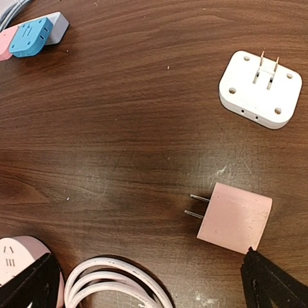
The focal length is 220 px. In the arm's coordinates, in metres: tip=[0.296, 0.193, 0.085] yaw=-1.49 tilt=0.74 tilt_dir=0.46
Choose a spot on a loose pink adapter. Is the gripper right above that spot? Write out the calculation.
Loose pink adapter: pixel (234, 218)
Where the gripper would land: (182, 244)
Gap right in the picture ≈ 0.041 m
Gap up in the picture ≈ 0.020 m
Picture right, in the arm's axes = (cos(yaw), sin(yaw)) = (cos(-1.49), sin(-1.49)) = (0.081, -0.997)
Picture up, in the arm's axes = (-sin(yaw), cos(yaw)) = (0.997, 0.081)
Move = gap right × picture right + gap up × picture up = 0.041 × (0.081, -0.997) + 0.020 × (0.997, 0.081) = (0.023, -0.039) m
New position = tip + move = (0.296, 0.193) + (0.023, -0.039) = (0.319, 0.154) m
Distance to move = √(0.023² + (-0.039)²) = 0.045 m
Lined up (within 0.02 m)? 0.045 ≥ 0.02, so no
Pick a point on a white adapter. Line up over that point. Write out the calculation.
White adapter: pixel (260, 89)
Where the gripper would land: (182, 244)
Gap right in the picture ≈ 0.074 m
Gap up in the picture ≈ 0.116 m
Picture right, in the arm's axes = (cos(yaw), sin(yaw)) = (cos(-1.49), sin(-1.49)) = (0.081, -0.997)
Picture up, in the arm's axes = (-sin(yaw), cos(yaw)) = (0.997, 0.081)
Move = gap right × picture right + gap up × picture up = 0.074 × (0.081, -0.997) + 0.116 × (0.997, 0.081) = (0.122, -0.064) m
New position = tip + move = (0.296, 0.193) + (0.122, -0.064) = (0.418, 0.129) m
Distance to move = √(0.122² + (-0.064)²) = 0.138 m
Already lined up (within 0.02 m)? 0.138 ≥ 0.02, so no
